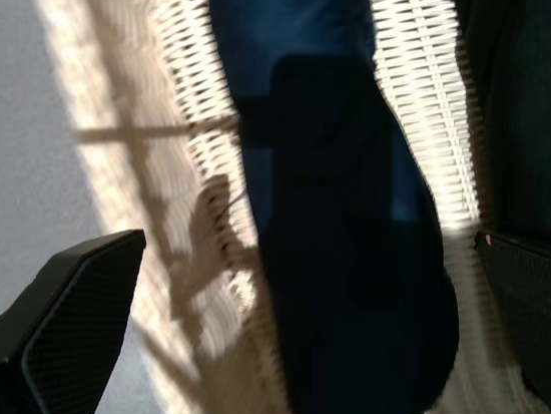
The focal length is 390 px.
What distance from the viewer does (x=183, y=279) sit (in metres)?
0.17

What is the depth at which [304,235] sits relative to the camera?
18.5cm

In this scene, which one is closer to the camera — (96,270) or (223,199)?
(96,270)

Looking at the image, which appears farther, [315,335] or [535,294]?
[315,335]

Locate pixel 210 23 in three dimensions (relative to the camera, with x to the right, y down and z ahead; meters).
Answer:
(-0.031, -0.089, 0.188)

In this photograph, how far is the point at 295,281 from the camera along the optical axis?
0.19 meters

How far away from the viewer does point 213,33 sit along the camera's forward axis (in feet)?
0.62

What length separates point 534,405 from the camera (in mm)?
207

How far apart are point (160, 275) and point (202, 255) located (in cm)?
3.2

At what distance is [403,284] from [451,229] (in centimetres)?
4.9

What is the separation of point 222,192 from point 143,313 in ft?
0.24

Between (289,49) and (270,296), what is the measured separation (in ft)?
0.39

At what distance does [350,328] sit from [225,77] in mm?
134

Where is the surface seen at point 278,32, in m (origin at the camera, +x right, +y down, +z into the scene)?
(0.001, -0.078, 0.175)

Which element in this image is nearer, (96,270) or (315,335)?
(96,270)

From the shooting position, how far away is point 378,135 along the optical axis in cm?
17.8

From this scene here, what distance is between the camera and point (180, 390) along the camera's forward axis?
158mm

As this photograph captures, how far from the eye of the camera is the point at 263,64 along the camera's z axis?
0.18m

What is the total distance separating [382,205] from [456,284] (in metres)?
0.07

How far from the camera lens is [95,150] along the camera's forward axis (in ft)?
0.48

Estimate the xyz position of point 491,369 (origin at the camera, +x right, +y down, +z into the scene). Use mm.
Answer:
(114, 86, 208)
